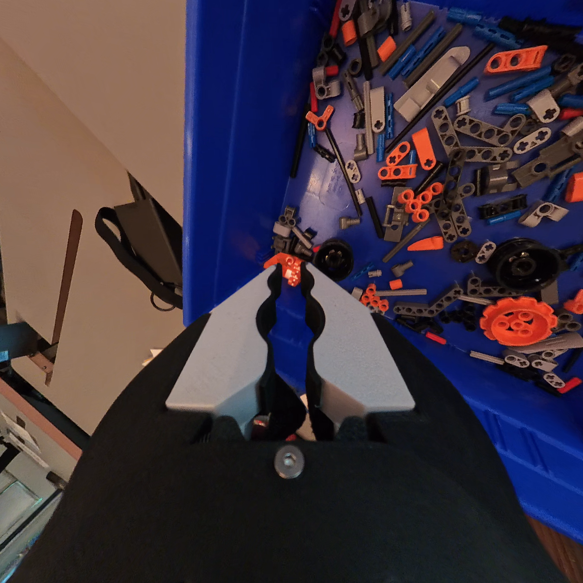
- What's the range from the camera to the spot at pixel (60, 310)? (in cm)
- 54.3 centimetres
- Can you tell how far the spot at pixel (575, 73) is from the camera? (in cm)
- 11.6 centimetres
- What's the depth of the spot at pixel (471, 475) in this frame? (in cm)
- 5.0 centimetres
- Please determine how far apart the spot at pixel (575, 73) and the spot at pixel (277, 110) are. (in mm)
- 145 millimetres
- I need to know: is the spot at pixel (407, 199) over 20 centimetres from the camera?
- no
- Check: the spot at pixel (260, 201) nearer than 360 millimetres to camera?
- yes
